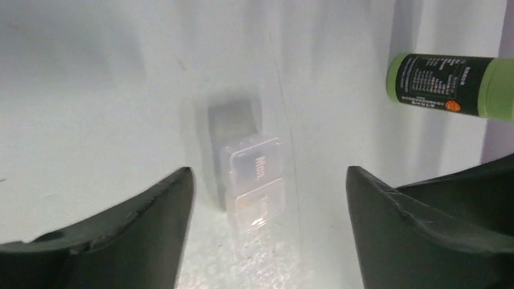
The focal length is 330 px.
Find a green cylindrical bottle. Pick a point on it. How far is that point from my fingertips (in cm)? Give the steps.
Where the fingertips would meet: at (269, 176), depth: about 14.9 cm
Green cylindrical bottle: at (482, 87), depth: about 25.5 cm
Ahead = object depth - fingertip depth = 25.5 - 14.9 = 10.6 cm
Right of the fingertips: about 16.4 cm
Down from the fingertips: about -5.6 cm
Distance = sqrt(ahead^2 + right^2 + down^2) = sqrt(10.6^2 + 16.4^2 + (-5.6)^2) = 20.3 cm
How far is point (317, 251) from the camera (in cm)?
30.6
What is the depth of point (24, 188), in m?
0.147
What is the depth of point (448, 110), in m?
0.285
